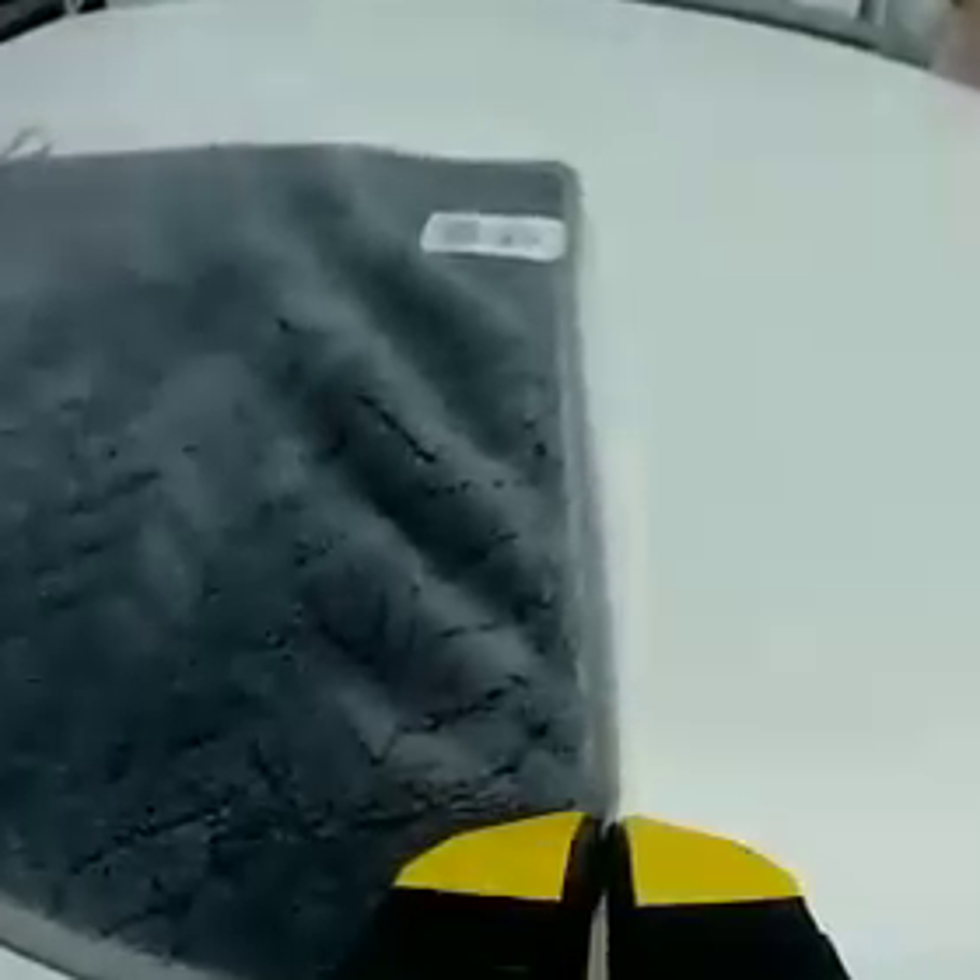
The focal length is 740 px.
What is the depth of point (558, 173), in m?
0.325
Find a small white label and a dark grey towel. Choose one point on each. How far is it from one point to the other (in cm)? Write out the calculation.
Small white label: at (453, 236), depth ≈ 26.7 cm
Dark grey towel: at (103, 519), depth ≈ 15.2 cm
Difference across the image ≈ 12.2 cm
Depth difference = 26.7 - 15.2 = 11.5 cm
Total distance = √(difference across the image² + depth difference²) = √(12.2² + 11.5²) = 16.8 cm
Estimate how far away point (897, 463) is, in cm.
20.5
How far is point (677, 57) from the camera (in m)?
0.593
